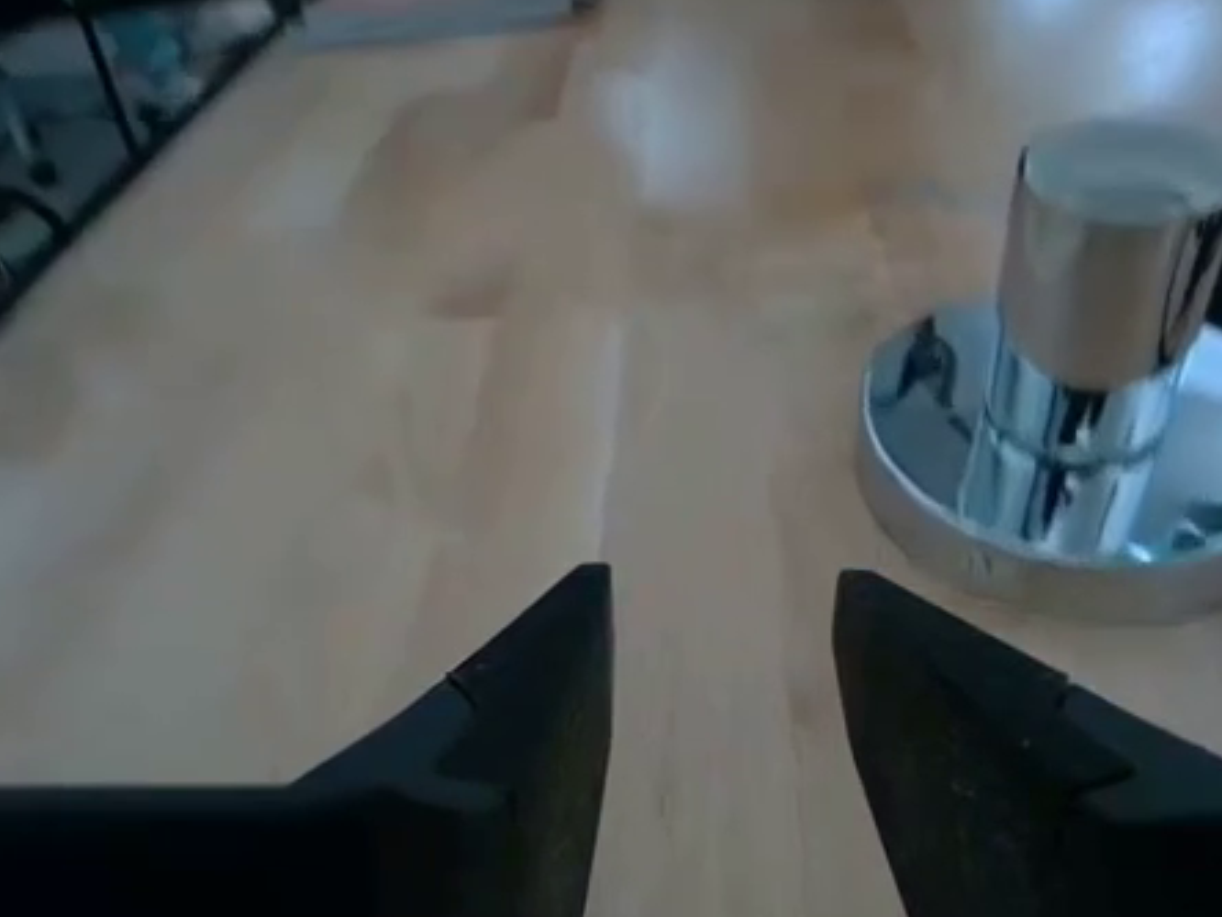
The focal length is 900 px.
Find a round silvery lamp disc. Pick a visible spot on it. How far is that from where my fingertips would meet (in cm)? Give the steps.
Where the fingertips would meet: pixel (722, 597), depth: about 10.9 cm
Round silvery lamp disc: pixel (1088, 441), depth: about 18.7 cm
Ahead = object depth - fingertip depth = 18.7 - 10.9 = 7.8 cm
Right of the fingertips: about 8.4 cm
Down from the fingertips: about -1.9 cm
Straight-line distance = sqrt(ahead^2 + right^2 + down^2) = sqrt(7.8^2 + 8.4^2 + (-1.9)^2) = 11.6 cm
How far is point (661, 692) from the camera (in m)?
0.188
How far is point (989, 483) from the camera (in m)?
0.192
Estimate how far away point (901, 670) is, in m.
0.084
